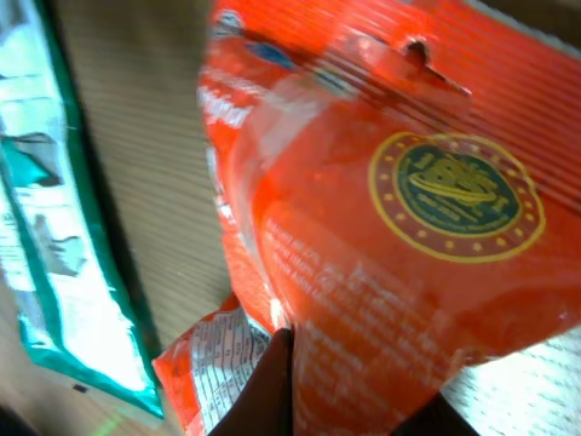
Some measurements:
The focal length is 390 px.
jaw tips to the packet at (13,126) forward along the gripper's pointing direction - 3.8 inches
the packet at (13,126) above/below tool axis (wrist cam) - Up 1.4 inches
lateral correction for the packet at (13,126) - Left
